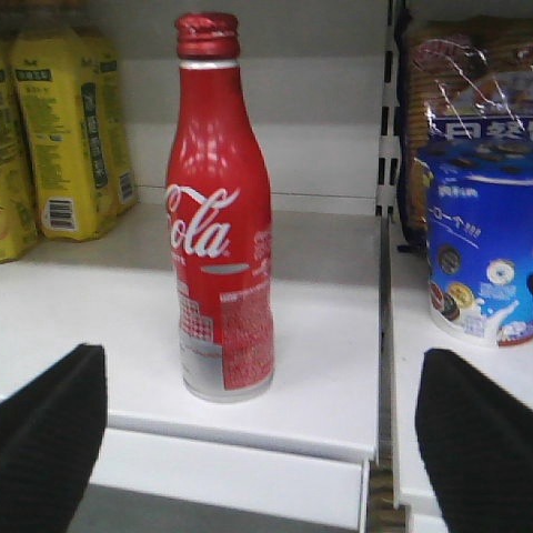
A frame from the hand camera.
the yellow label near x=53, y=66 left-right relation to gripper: left
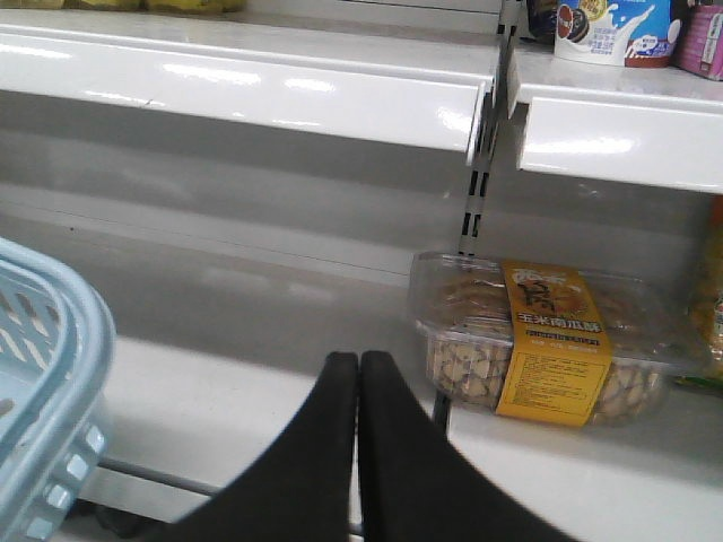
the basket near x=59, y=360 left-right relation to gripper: left
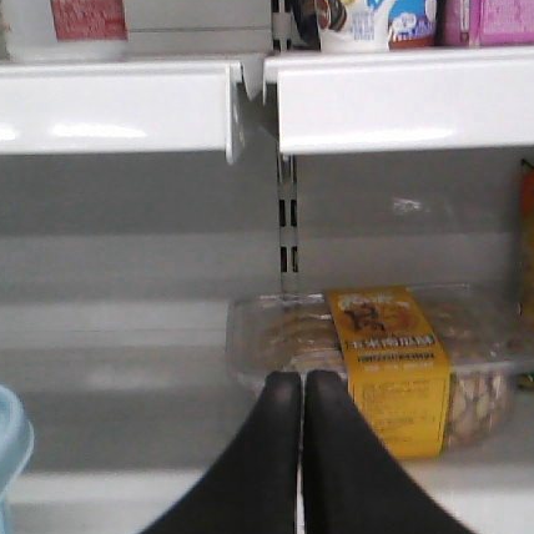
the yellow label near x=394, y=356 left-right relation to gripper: right
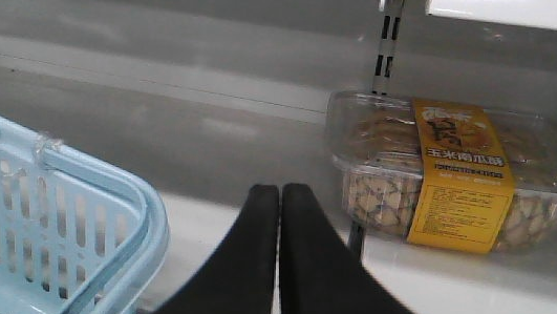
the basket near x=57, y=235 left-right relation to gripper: left
